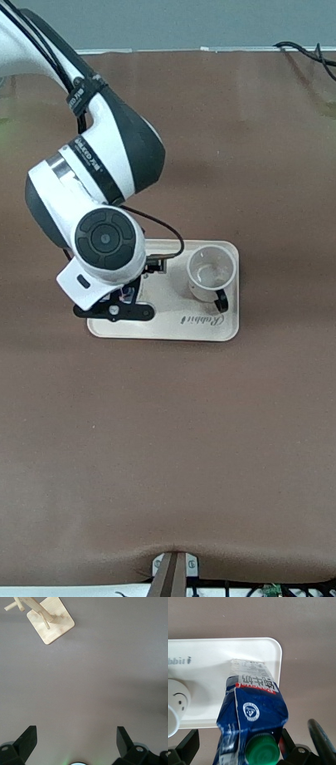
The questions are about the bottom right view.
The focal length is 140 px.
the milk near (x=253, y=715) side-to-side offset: right: 1.5 centimetres
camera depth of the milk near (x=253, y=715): 12.8 centimetres
